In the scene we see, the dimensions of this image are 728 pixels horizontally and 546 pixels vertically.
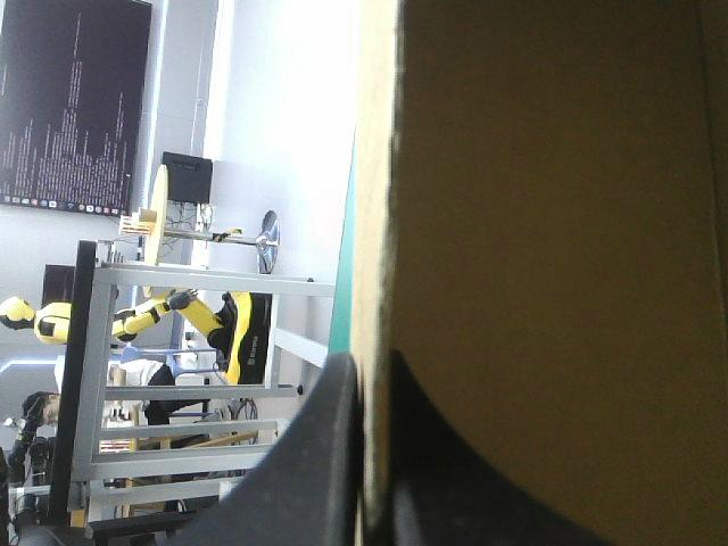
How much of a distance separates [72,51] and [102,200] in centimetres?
126.6

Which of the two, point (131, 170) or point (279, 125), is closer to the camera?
point (279, 125)

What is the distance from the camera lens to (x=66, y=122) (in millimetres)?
4838

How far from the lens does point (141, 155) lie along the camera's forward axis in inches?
200.10

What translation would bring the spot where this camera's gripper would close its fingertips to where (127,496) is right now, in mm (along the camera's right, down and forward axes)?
(-720, 751, 1647)

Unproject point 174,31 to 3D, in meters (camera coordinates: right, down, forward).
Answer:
(-1.658, -1.926, 5.096)

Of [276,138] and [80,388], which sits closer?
[80,388]

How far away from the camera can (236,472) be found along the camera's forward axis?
197.7cm

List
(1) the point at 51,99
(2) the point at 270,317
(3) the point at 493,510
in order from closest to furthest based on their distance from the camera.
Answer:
(3) the point at 493,510 → (2) the point at 270,317 → (1) the point at 51,99

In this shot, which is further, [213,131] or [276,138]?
[213,131]

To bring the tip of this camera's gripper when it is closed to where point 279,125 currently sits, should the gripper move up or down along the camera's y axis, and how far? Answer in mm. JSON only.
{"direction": "up", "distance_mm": 809}

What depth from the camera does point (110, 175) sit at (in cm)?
502.1

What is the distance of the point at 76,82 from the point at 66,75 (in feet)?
0.29

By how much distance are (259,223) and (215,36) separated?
92.67 inches

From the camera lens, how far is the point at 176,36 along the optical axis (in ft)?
16.75

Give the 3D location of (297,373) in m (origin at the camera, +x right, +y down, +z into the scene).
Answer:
(-0.339, 0.705, 3.085)

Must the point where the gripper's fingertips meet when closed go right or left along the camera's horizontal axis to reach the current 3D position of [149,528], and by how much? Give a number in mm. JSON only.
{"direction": "left", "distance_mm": 585}

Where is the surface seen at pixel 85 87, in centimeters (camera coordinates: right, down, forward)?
(-233.8, -135.6, 486.0)

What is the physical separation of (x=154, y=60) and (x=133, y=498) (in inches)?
166.51

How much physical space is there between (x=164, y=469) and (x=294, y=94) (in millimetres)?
2352

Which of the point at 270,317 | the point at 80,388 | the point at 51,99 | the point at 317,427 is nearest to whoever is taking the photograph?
the point at 317,427

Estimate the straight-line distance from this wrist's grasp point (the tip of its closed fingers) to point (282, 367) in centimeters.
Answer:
328.8

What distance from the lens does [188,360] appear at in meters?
4.28

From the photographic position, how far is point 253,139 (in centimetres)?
417.3

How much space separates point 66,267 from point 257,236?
2199mm

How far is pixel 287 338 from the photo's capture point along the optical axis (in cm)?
283.1

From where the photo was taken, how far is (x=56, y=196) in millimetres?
4874
